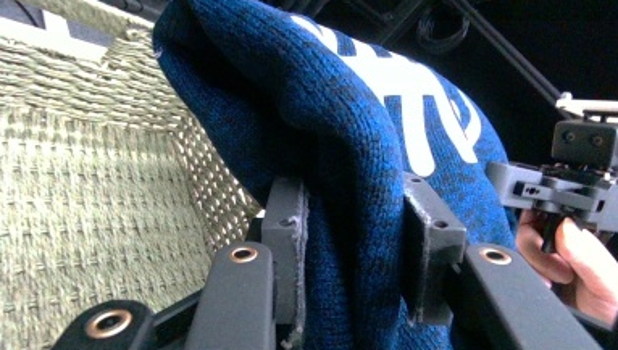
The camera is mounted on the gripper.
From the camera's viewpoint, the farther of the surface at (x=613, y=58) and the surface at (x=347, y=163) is the surface at (x=613, y=58).
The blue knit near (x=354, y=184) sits 8.7 centimeters from the camera.
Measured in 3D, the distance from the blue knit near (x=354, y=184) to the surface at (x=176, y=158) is 31.2 centimeters.
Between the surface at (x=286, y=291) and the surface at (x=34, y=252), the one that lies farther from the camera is the surface at (x=34, y=252).
